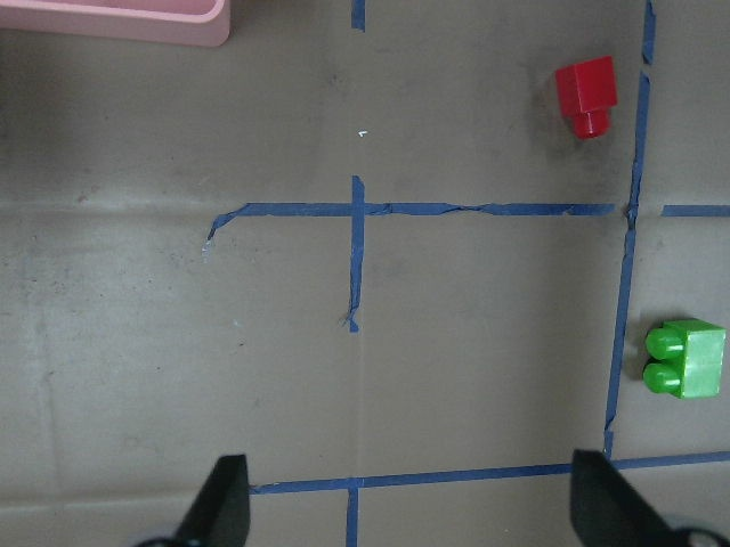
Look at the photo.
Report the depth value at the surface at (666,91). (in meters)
I'd estimate 0.438 meters.

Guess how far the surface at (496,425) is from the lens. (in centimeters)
Around 47.7 centimeters.

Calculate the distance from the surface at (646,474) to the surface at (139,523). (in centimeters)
Looks like 46.6 centimeters.

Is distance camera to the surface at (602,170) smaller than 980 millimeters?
Yes

